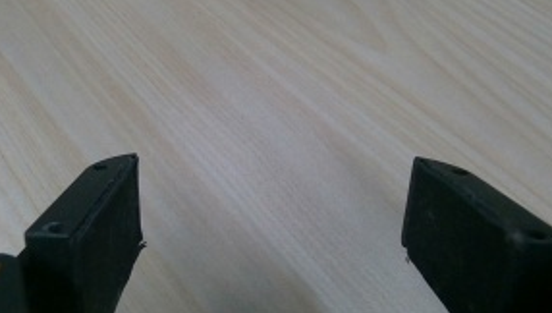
### What's the camera depth reading for point x=278, y=283?
Maybe 140 mm.

### In three-dimensional space, how far apart are point x=170, y=227 and point x=373, y=246?
I get 71 mm.

### How far into the scene is point x=373, y=246, counting from the camera?
Close to 151 mm.

### What's the depth of point x=414, y=10 in this frame?
209 mm, roughly.

